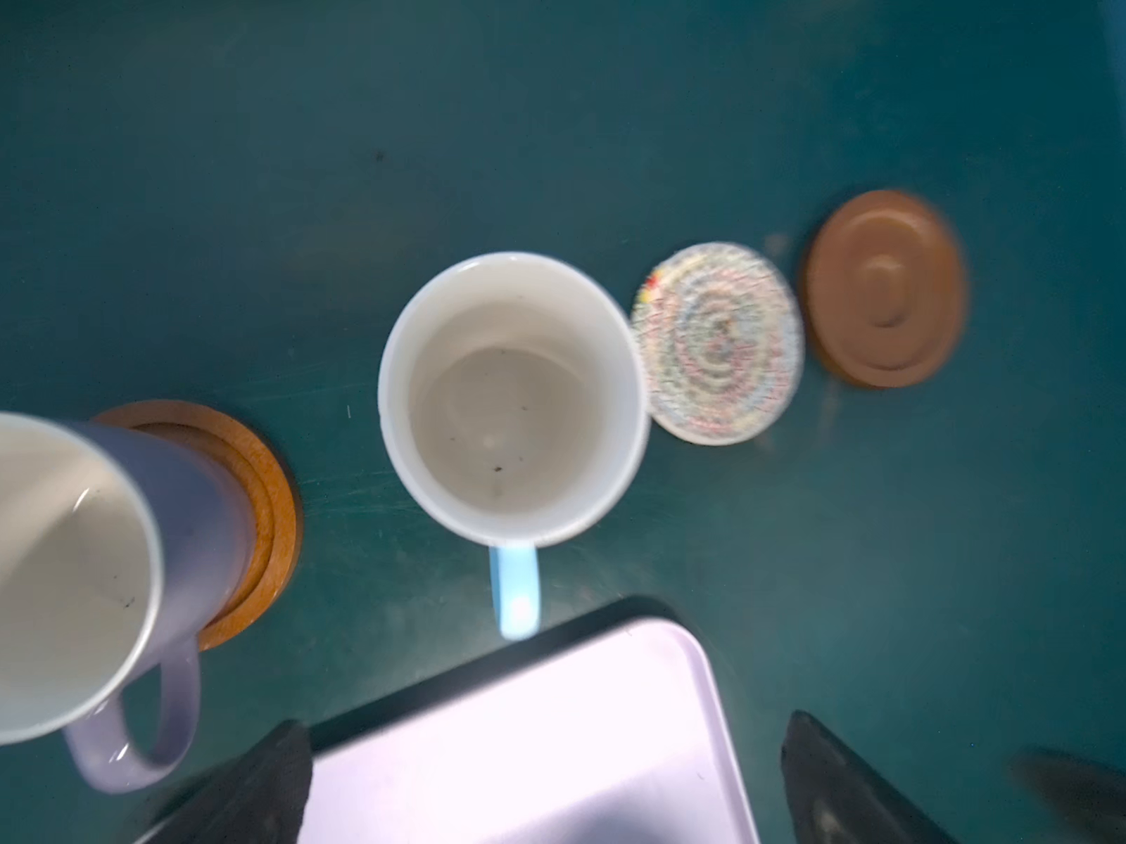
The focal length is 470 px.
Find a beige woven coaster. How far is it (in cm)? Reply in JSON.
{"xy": [717, 343], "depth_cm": 26.8}
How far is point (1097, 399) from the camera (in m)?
0.323
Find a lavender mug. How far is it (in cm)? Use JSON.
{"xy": [15, 577], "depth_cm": 16.6}
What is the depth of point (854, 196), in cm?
28.7
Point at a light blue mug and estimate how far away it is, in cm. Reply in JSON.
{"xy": [511, 398], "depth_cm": 24.6}
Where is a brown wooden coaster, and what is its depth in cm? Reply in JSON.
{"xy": [887, 289], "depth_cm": 28.4}
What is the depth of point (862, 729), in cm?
29.5
